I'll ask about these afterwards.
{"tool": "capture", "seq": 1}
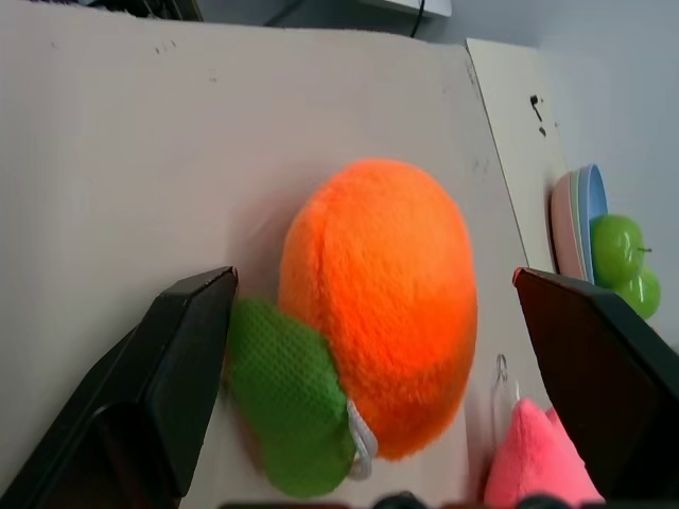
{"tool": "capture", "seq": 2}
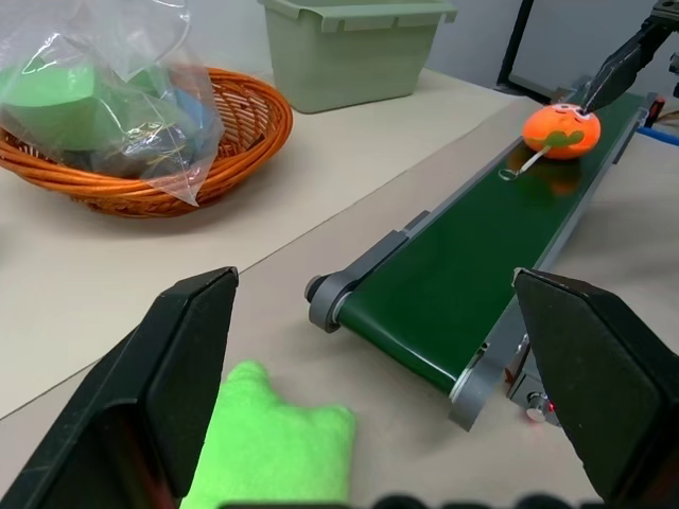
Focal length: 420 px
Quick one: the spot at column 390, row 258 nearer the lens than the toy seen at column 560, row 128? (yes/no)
Yes
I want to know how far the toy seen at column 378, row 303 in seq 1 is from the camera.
9.0 centimetres
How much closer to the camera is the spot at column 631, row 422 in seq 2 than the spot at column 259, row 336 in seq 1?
2.7 centimetres
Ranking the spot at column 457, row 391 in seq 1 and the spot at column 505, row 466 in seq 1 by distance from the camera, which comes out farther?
The spot at column 505, row 466 in seq 1
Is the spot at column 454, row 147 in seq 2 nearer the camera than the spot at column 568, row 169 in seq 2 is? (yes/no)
No
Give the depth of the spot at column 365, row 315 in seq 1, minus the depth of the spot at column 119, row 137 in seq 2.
-23.0 centimetres
